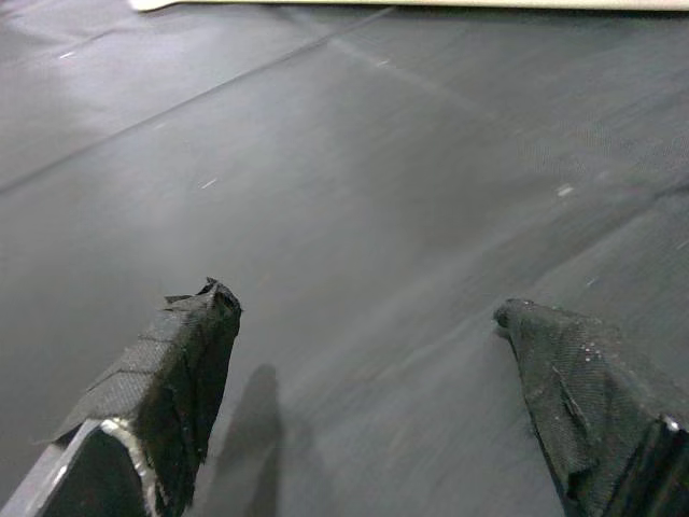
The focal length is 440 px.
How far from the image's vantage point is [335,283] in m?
0.14

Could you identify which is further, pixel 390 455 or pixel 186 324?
pixel 390 455

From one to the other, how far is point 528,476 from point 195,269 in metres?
0.12

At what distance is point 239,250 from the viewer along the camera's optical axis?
164mm

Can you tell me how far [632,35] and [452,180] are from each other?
0.12 metres

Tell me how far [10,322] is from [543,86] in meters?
0.24

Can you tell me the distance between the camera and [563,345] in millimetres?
80

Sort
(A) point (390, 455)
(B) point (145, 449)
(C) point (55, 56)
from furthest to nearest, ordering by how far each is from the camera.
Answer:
(C) point (55, 56), (A) point (390, 455), (B) point (145, 449)

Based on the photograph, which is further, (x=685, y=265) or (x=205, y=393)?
(x=685, y=265)

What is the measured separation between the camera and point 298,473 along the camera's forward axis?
0.335 feet

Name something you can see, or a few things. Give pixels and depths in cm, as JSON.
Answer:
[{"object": "cloth", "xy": [355, 162], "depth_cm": 18.5}]

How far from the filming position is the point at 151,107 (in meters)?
0.27

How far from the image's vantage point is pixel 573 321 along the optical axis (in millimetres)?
80

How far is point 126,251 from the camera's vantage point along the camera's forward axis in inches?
7.04

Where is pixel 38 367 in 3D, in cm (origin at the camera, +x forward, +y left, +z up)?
(14.5, 10.3, -3.8)

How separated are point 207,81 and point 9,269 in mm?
158

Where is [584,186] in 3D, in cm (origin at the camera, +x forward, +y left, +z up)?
(14.4, -8.0, 2.3)

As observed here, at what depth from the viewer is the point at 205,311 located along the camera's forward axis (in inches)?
3.36
